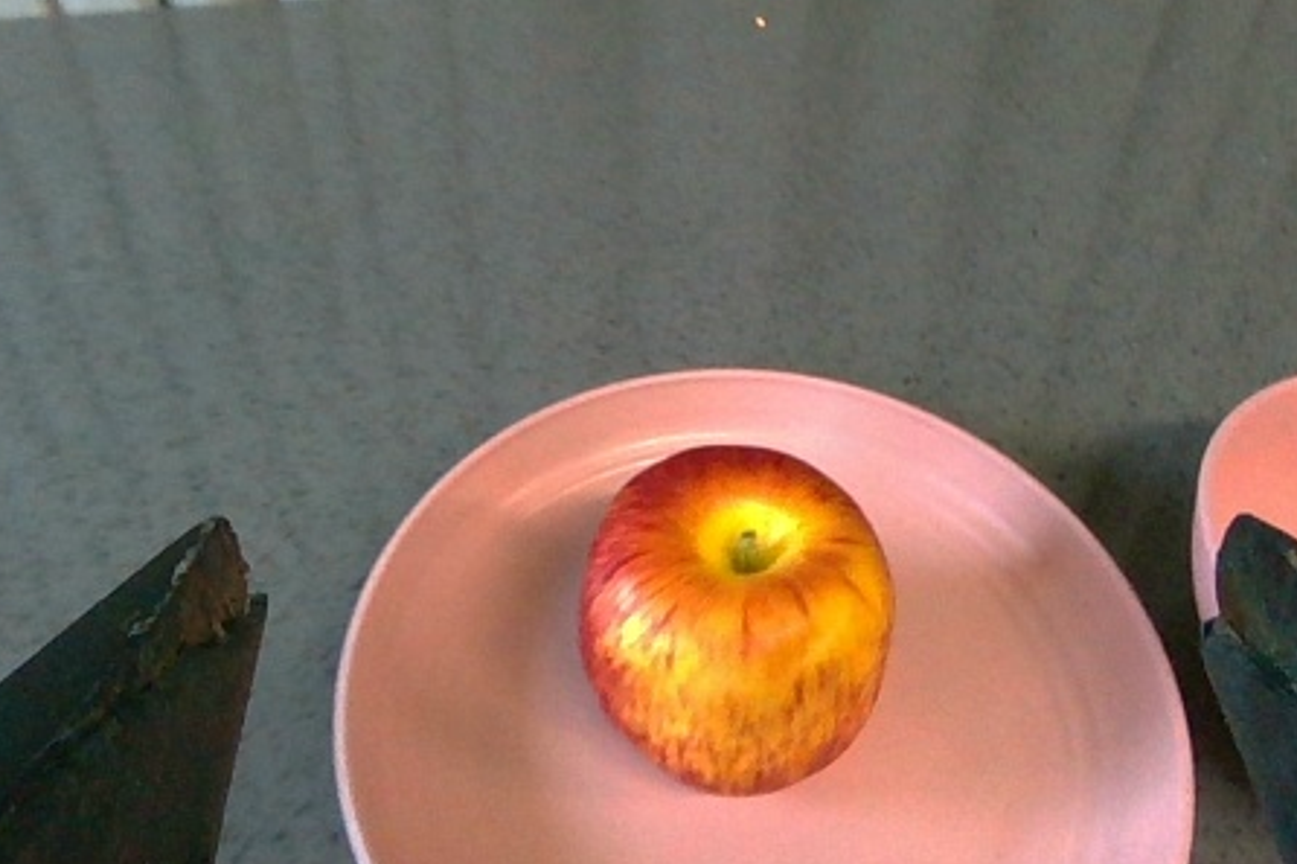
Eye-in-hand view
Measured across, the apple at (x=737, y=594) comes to 7 centimetres.
